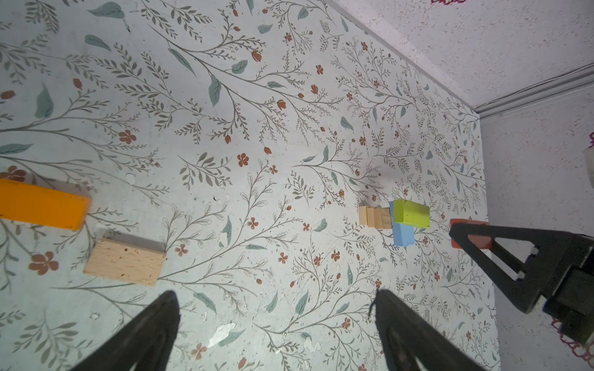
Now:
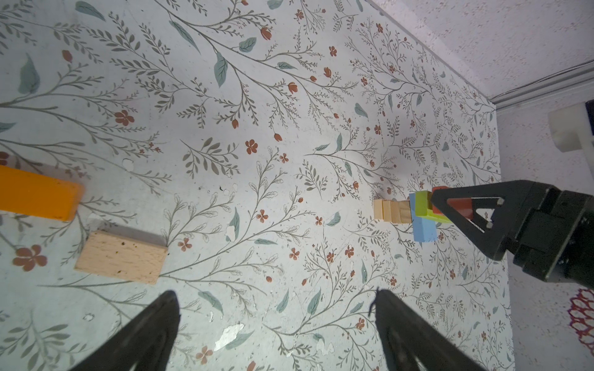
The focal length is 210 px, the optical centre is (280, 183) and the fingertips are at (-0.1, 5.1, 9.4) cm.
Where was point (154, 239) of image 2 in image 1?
[153, 245]
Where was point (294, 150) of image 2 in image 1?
[283, 162]
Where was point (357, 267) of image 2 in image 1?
[343, 270]
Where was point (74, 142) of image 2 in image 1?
[83, 160]
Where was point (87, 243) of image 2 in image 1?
[94, 250]
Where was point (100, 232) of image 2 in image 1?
[105, 240]
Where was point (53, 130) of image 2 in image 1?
[64, 149]
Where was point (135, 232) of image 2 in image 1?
[136, 239]
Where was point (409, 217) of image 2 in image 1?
[389, 223]
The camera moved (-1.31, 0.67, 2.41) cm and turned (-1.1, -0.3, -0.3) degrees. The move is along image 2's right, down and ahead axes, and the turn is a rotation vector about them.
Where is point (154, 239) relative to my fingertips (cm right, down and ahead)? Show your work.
Match in image 1: (153, 245)
Lens distortion: small
Corrected for the turn = (153, 245) rotated by (1.1, 0.3, 0.3) degrees = (155, 240)
Parallax in x = 155 - 154 = 1 px, too small to triangulate
Depth by eye ~ 20.0 cm
Right of the camera ~ -12.0 cm
Down from the camera ~ 5.0 cm
Offset = (right, down, depth) - fingertips = (-12.0, 5.0, 20.0) - (-0.1, 5.1, 9.4) = (-11.9, -0.1, 10.6) cm
Is that point where the fingertips would close? no
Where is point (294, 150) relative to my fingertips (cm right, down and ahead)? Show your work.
Match in image 1: (283, 162)
Lens distortion: small
Corrected for the turn = (283, 162) rotated by (1.1, 0.3, 0.3) degrees = (284, 158)
Parallax in x = 284 - 294 = -10 px
Pixels from centre = 284 - 280 = 4 px
Depth = (focal length * move right - pixels from centre * move ahead) / parallax = (210 * (-1.31) - 4 * 2.41) / (-10) = (-275.1 - 9.64) / (-10) = -284.74 / (-10) = 28.5 cm
Right of the camera ~ 1.8 cm
Down from the camera ~ -4.1 cm
Offset = (right, down, depth) - fingertips = (1.8, -4.1, 28.5) - (-0.1, 5.1, 9.4) = (1.9, -9.2, 19.1) cm
Is that point where the fingertips would close? no
